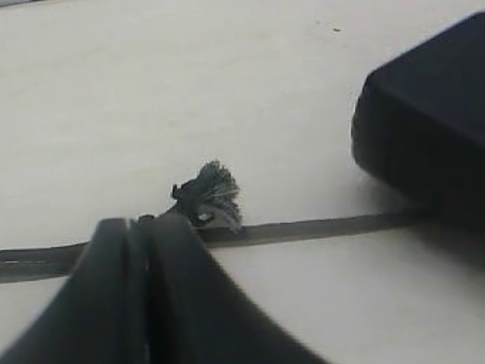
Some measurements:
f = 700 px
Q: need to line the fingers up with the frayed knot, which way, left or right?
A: right
